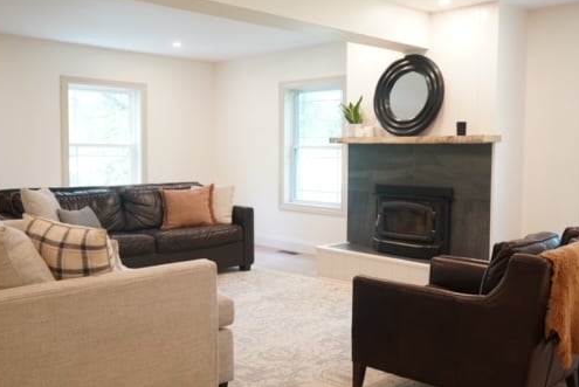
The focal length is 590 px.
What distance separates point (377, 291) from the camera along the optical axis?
2.84 m

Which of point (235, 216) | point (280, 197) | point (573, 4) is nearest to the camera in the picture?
point (573, 4)

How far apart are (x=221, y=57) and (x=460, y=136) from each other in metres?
4.09

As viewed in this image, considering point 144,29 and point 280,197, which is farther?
point 280,197

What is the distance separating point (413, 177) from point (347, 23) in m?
1.56

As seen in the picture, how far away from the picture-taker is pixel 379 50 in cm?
575

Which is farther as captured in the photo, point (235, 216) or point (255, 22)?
point (235, 216)

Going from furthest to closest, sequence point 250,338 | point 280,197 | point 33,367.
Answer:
point 280,197 > point 250,338 > point 33,367

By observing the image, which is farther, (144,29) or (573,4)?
(144,29)

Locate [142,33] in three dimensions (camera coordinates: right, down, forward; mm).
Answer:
(-1578, -1718, 6319)

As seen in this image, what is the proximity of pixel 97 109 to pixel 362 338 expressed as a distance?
556cm

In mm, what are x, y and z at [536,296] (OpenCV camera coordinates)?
(1000, 417, 2355)

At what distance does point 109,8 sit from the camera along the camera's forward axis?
5.22 m

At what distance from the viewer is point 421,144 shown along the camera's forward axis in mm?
5307

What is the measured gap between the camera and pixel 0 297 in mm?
2128

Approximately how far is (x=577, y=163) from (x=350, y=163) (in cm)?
208

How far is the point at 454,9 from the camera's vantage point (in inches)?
204

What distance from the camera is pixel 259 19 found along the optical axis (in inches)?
168

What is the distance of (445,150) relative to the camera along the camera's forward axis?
16.9 feet

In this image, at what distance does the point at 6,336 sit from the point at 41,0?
3.69 m

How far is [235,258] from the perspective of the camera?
5.92 meters

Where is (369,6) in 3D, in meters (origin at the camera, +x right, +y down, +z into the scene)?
(0.66, -1.55, 4.84)

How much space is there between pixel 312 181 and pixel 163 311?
499 cm
